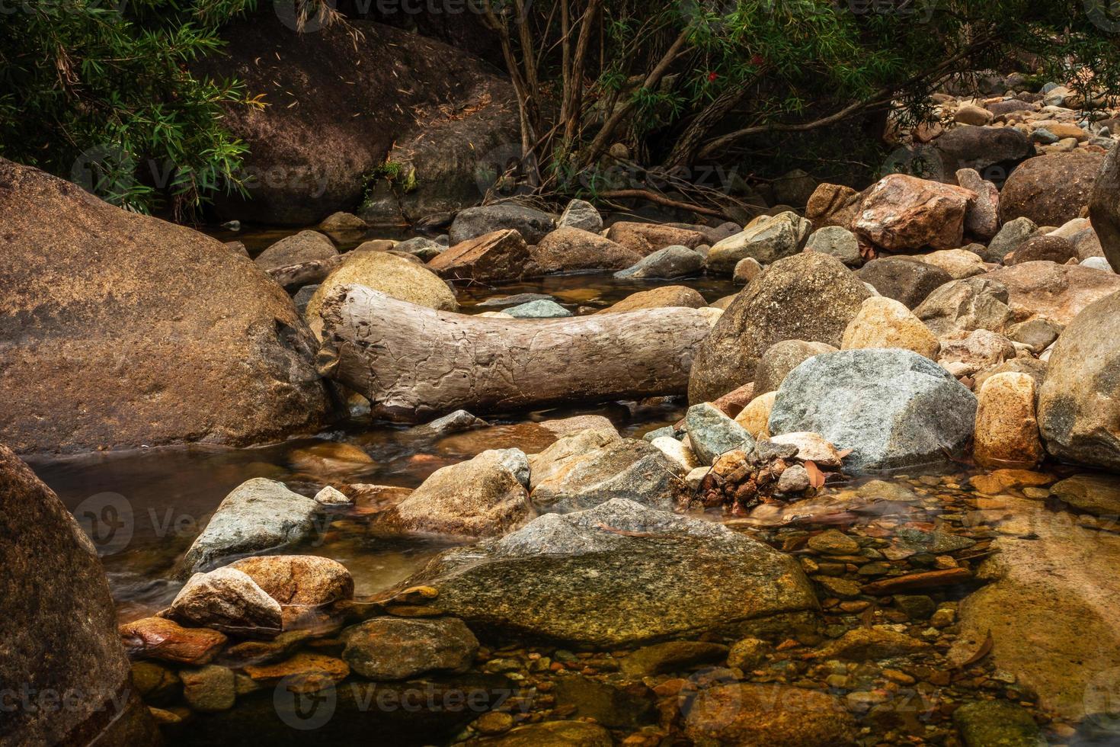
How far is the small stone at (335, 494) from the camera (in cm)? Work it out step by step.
Opposite edges: (320, 490), (348, 505)
True size: about 14.4 cm
Apparent size = sqrt((348 - 320)^2 + (505 - 490)^2) = 32 px
Focal length: about 970 px
Distance = focal length * true size / apparent size = 970 * 14.4 / 32 = 436.5 cm
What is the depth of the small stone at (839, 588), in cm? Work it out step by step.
Opposite edges: (812, 579), (860, 590)
True size: about 15.7 cm
Apparent size = sqrt((860 - 812)^2 + (590 - 579)^2) = 49 px
Distance = focal length * true size / apparent size = 970 * 15.7 / 49 = 310.8 cm
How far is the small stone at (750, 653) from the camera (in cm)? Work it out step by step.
Opposite edges: (729, 650), (769, 650)
True size: about 11.0 cm
Apparent size = 769 - 729 = 40 px
Distance = focal length * true size / apparent size = 970 * 11.0 / 40 = 266.8 cm
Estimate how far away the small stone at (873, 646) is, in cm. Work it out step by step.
Opposite edges: (821, 648), (928, 648)
True size: about 29.7 cm
Apparent size = 928 - 821 = 107 px
Distance = focal length * true size / apparent size = 970 * 29.7 / 107 = 269.2 cm
